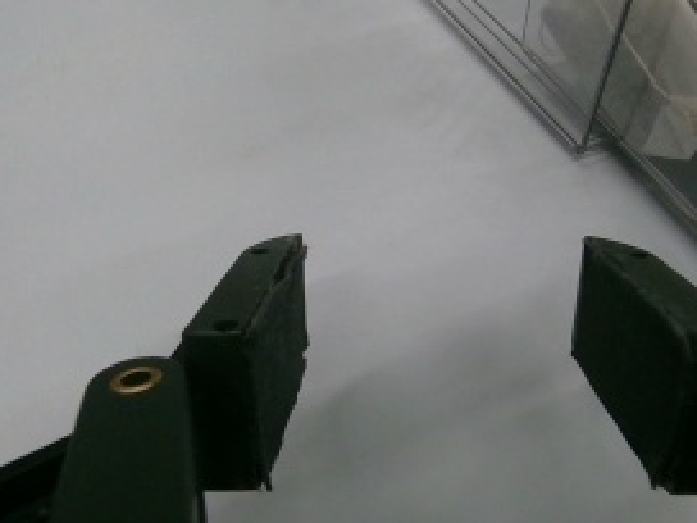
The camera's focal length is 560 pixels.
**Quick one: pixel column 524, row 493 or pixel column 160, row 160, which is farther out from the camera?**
Pixel column 160, row 160.

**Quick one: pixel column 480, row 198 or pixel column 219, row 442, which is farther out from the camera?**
Pixel column 480, row 198.

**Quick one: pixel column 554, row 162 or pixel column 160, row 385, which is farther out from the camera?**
Pixel column 554, row 162.

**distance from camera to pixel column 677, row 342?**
2.6 inches.

